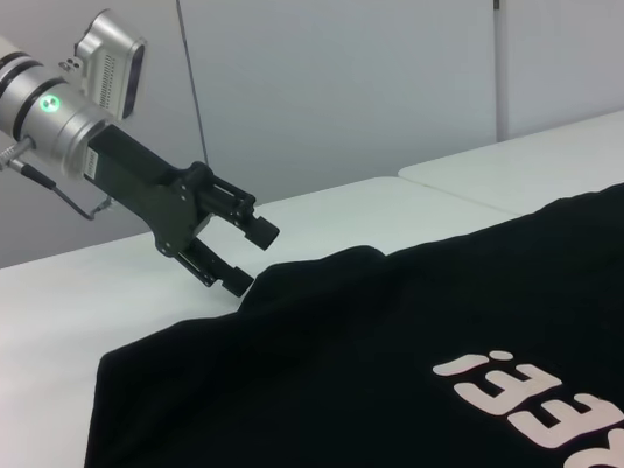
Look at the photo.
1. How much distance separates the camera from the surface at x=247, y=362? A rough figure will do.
Roughly 0.44m
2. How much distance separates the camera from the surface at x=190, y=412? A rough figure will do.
Roughly 0.40m
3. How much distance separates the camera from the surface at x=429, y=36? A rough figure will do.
Roughly 0.89m
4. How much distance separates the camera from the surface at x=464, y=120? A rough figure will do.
Roughly 0.95m
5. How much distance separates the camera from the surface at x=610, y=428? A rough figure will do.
Roughly 0.35m
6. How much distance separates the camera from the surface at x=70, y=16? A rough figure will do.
Roughly 0.71m
